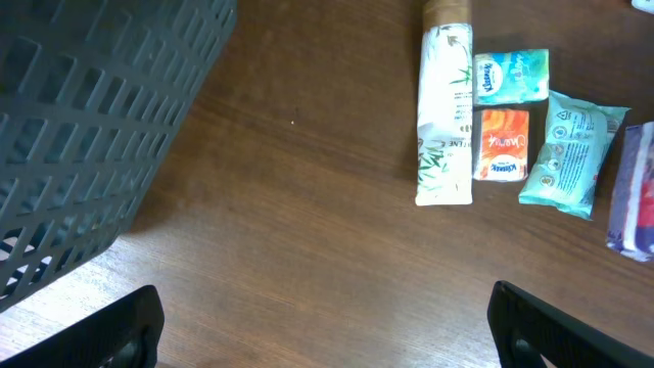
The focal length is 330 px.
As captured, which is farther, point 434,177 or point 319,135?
point 319,135

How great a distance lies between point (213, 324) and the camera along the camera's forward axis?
15.48 inches

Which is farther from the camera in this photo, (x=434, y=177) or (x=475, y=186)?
(x=475, y=186)

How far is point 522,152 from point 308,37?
0.874ft

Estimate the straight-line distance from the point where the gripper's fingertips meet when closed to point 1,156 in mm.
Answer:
176

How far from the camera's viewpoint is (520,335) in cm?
7.9

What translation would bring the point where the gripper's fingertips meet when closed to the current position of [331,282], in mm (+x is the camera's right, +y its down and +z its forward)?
(4, 81, 293)

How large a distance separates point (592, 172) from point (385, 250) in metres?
0.225

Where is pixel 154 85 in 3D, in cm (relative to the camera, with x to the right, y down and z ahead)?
(-13.9, -7.9, 26.3)

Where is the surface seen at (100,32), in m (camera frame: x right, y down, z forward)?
(-0.126, -0.084, 0.181)

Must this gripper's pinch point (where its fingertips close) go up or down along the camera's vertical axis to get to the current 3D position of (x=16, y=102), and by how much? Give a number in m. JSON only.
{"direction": "up", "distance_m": 0.072}

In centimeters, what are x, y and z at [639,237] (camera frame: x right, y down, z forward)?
(30.8, 5.3, 32.7)

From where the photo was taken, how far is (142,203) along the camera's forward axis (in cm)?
38.6

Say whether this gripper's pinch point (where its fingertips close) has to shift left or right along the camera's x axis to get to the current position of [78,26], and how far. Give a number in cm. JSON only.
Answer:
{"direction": "left", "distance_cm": 12.6}

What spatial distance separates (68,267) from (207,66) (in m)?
0.233

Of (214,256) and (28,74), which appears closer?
(28,74)

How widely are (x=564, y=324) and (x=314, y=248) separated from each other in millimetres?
327

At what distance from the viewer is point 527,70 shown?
340 mm

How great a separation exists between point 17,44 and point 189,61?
0.170 meters

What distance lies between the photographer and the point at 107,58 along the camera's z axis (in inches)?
7.77

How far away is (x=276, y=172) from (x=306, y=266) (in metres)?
0.115

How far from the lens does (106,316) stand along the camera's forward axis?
7.6 centimetres

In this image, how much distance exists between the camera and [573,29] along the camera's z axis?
0.368 metres

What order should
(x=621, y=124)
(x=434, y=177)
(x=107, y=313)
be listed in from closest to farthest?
(x=107, y=313) → (x=434, y=177) → (x=621, y=124)

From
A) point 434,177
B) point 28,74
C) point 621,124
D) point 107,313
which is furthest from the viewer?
point 621,124

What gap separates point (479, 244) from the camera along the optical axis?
0.383 metres

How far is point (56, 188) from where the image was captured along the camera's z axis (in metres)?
0.212
